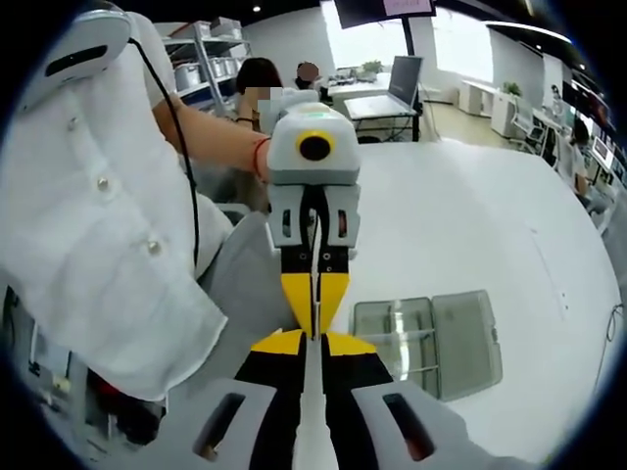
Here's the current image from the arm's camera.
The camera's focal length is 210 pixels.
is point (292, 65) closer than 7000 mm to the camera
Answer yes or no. yes
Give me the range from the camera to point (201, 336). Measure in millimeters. approx. 191 mm
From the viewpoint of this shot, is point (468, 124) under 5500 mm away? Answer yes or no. yes
